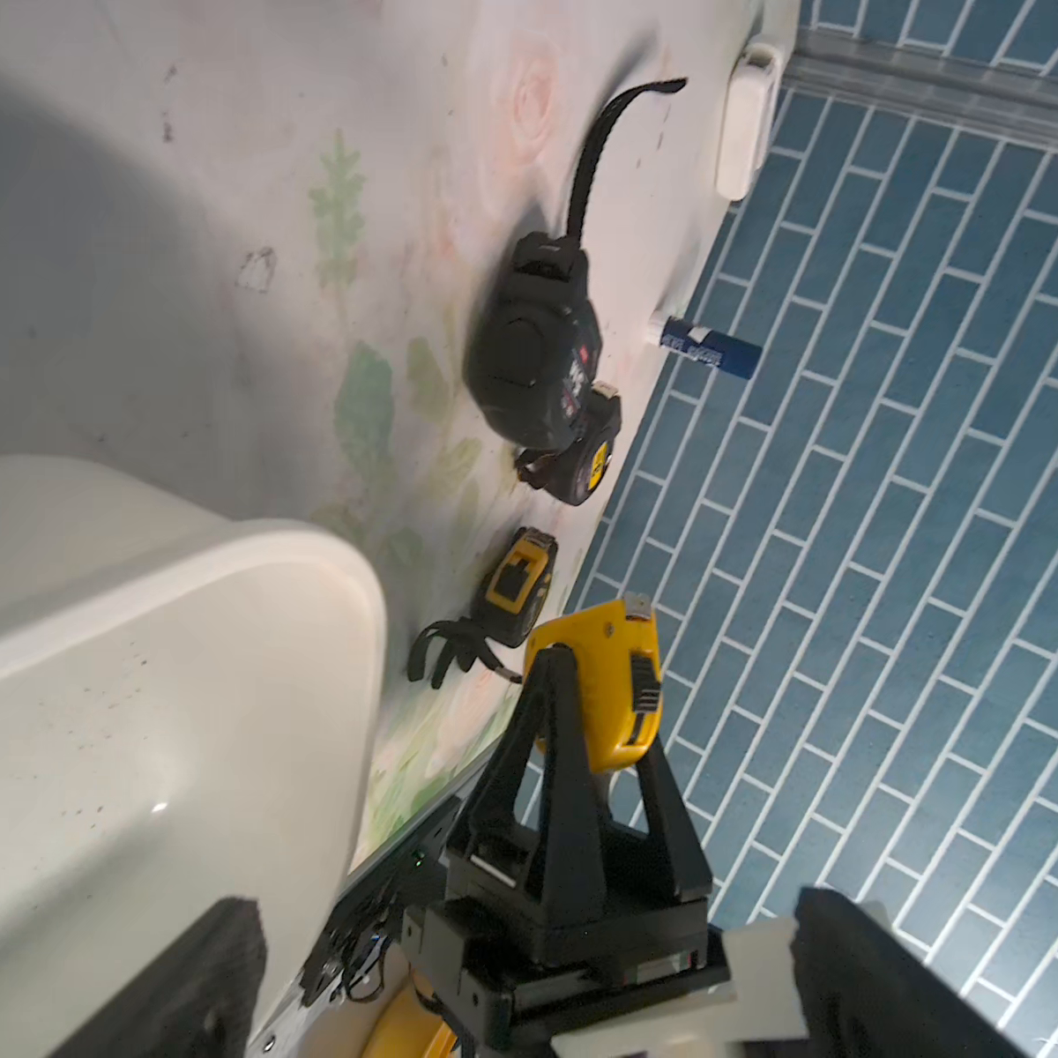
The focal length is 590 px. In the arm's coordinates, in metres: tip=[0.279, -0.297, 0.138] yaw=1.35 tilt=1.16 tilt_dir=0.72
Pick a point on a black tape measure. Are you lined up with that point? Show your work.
Black tape measure: pixel (536, 350)
Where the gripper would land if it went straight down: (10, 572)
Error right in the picture ~ 0.170 m
Error up in the picture ~ -0.060 m, after correcting for the viewing angle (in raw pixels, the point is above the landing spot)
Picture right, in the arm's axes = (cos(yaw), sin(yaw)) = (cos(1.35), sin(1.35)) = (0.219, 0.976)
Picture up, in the arm's axes = (-sin(yaw), cos(yaw)) = (-0.976, 0.219)
Move = error right * picture right + error up * picture up = 0.170 * (0.219, 0.976) + (-0.060) * (-0.976, 0.219) = (0.096, 0.153) m
Goal = tip + move = (0.279, -0.297) + (0.096, 0.153) = (0.375, -0.144) m
Length of the move = sqrt(0.096**2 + 0.153**2) = 0.181 m
Lined up (within 0.02 m)? 0.181 >= 0.02, so no
